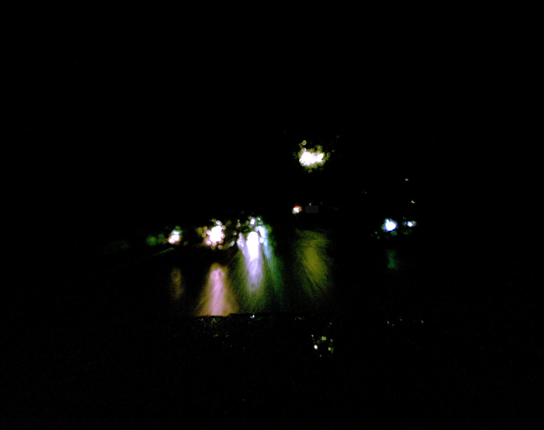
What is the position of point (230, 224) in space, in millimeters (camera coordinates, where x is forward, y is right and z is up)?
(9014, -1983, -352)

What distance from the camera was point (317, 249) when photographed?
8194 millimetres

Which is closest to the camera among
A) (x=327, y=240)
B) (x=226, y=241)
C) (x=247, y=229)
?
(x=226, y=241)

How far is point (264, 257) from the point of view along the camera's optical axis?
7069 millimetres

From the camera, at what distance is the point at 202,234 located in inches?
271

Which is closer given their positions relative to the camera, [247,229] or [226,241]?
[226,241]

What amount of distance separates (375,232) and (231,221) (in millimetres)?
6726

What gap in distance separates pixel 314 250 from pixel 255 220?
32.7ft

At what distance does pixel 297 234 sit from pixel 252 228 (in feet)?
16.4

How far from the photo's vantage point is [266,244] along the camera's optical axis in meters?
10.1

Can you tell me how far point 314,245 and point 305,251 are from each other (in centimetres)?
143

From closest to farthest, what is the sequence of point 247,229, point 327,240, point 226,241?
point 226,241 < point 327,240 < point 247,229

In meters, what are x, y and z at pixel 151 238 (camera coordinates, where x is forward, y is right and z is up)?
(8.98, -5.72, -1.00)

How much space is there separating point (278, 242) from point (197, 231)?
4.77 metres

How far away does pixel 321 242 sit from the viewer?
997 centimetres

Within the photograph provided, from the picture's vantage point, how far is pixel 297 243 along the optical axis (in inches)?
404

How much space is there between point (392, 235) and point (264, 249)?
5.88m

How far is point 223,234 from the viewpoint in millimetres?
7683

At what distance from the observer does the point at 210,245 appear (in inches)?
267

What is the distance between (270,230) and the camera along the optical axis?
17705 millimetres

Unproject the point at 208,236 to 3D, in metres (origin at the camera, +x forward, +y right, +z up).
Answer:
(6.91, -2.35, -0.69)
